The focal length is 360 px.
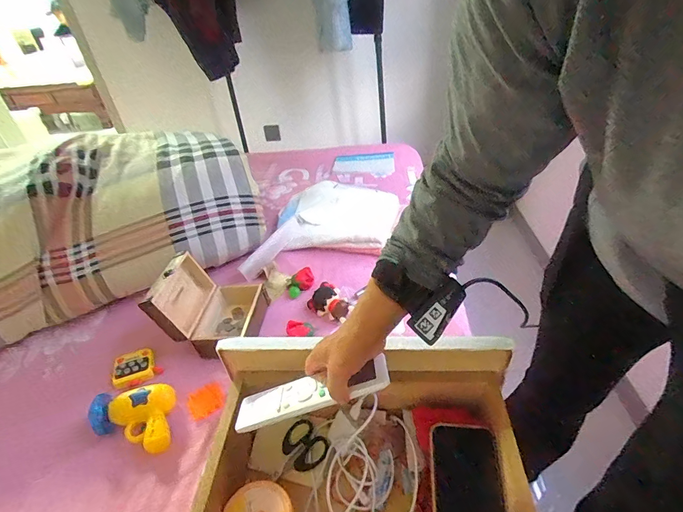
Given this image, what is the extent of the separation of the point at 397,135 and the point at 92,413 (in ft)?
5.697

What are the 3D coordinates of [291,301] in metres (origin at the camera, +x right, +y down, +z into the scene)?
(-0.102, 0.093, 0.748)

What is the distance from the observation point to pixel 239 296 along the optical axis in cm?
75.9

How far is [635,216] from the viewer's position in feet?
0.702

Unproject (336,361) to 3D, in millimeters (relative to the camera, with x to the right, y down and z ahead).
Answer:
(-5, 111, 383)

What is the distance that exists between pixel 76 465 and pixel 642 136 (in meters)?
0.744

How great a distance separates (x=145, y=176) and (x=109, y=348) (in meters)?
0.357

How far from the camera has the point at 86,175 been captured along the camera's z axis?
787mm

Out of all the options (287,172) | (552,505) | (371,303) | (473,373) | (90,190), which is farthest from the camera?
(287,172)

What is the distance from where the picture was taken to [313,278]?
30.51 inches

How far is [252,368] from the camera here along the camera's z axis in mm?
515

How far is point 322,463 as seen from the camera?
48.1cm

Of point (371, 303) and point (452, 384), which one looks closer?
point (371, 303)

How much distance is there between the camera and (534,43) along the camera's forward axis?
0.197 meters

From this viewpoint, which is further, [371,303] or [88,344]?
[88,344]

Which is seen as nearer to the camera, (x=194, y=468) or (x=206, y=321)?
(x=194, y=468)

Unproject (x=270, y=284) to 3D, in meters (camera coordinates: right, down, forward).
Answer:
(-0.156, 0.063, 0.796)

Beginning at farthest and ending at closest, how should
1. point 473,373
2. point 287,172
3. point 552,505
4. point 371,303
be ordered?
point 287,172, point 552,505, point 473,373, point 371,303

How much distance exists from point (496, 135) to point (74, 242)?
77.8 cm

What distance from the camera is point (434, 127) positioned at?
6.796ft

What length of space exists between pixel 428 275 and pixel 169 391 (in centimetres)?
46.0

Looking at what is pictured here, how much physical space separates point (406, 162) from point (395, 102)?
2.439 ft

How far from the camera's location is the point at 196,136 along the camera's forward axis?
3.176 feet
